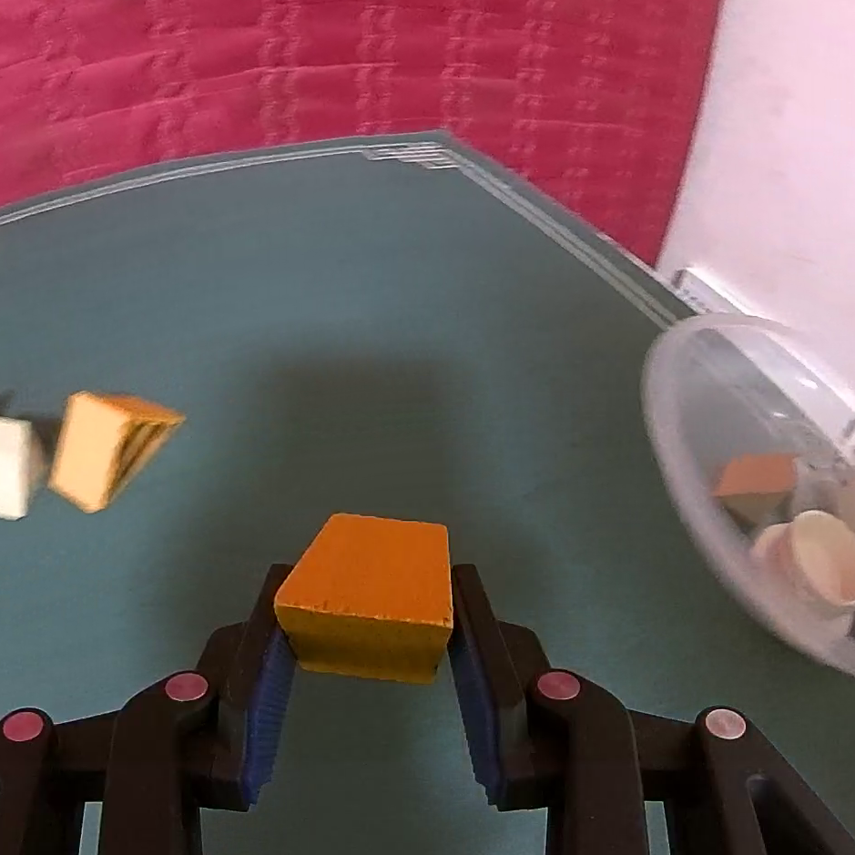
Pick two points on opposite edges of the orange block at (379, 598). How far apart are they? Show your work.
True size ≈ 3.1 cm
Edge pixels: (277, 587), (453, 607)
Size in pixels = √((453 − 277)² + (607 − 587)²) = 177 px
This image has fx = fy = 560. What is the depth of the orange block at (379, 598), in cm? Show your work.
Distance from the camera = focal length × true size ÷ size in pixels = 560 × 3.1 ÷ 177 = 9.8 cm
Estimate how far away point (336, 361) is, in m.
0.27
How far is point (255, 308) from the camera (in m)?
0.30
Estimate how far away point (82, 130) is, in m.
0.39
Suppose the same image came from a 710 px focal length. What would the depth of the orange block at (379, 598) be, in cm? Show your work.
Distance from the camera = focal length × true size ÷ size in pixels = 710 × 3.1 ÷ 177 = 12.4 cm
